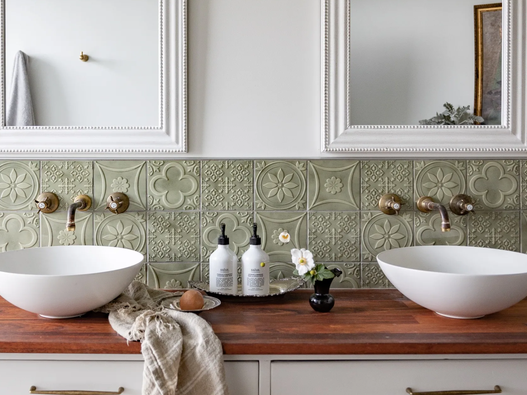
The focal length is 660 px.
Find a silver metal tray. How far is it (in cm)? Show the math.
Location: (274, 288)
Endpoints: (189, 287), (305, 283)
Size in pixels = sqrt((305 - 189)^2 + (287 - 283)^2) = 116 px
Real size ≈ 32.2 cm
Distance from the camera = focal length * real size / size in pixels = 660 * 32.2 / 116 = 183.2 cm
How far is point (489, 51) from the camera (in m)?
1.879
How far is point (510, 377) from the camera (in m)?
1.444
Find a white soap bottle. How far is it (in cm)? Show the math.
Location: (255, 268)
Endpoints: (254, 223), (256, 295)
Size in pixels = sqrt((256 - 254)^2 + (295 - 223)^2) = 72 px
Real size ≈ 19.2 cm
Distance from the camera = focal length * real size / size in pixels = 660 * 19.2 / 72 = 176.0 cm
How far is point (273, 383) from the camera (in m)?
1.436
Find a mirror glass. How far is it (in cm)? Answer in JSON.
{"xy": [424, 16], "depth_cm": 186.6}
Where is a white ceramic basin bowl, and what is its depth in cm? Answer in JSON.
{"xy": [462, 277], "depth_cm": 147.5}
